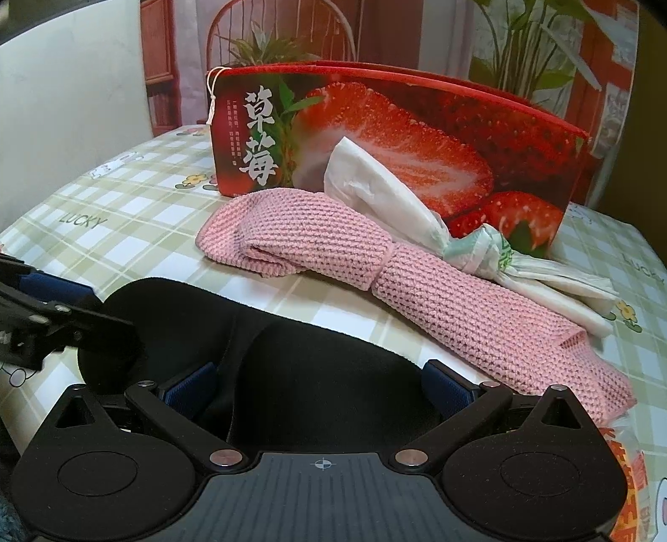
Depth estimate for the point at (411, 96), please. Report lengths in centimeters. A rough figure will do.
18 cm
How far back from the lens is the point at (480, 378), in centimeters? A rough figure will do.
15 cm
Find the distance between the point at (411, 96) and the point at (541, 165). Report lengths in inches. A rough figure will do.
4 in
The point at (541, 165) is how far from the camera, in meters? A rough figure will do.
0.17 m
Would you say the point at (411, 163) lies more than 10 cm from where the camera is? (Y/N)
Y
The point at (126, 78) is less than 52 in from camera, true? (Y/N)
Y
